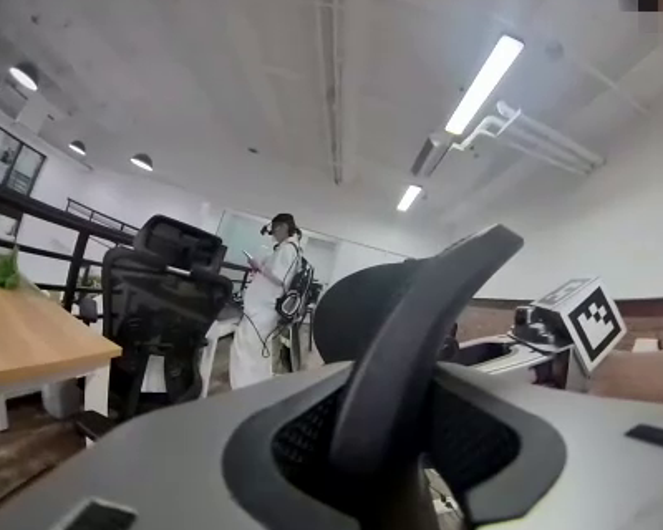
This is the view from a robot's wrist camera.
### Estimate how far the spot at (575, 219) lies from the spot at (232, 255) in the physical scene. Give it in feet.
19

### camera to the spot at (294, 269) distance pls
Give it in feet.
6

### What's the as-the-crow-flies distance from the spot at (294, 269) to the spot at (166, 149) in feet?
19

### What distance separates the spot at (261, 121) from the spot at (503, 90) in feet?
13

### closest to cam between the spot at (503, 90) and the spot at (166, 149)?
spot at (503, 90)

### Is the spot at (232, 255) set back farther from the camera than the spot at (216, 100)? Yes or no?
yes

